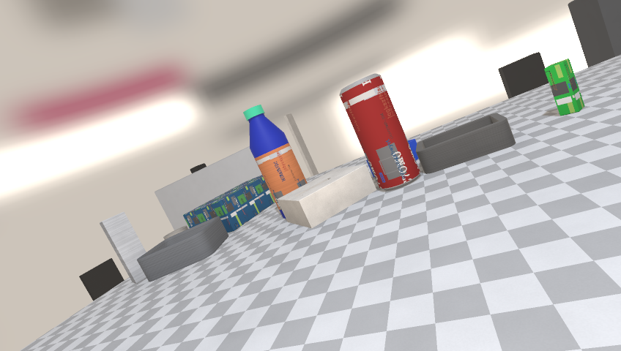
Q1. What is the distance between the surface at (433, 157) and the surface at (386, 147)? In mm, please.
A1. 58

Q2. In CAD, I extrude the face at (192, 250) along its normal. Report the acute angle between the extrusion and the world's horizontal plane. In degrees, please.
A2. 0

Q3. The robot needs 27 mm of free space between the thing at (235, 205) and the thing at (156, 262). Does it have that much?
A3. No.

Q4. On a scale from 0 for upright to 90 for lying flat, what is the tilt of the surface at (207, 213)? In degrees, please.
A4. 0

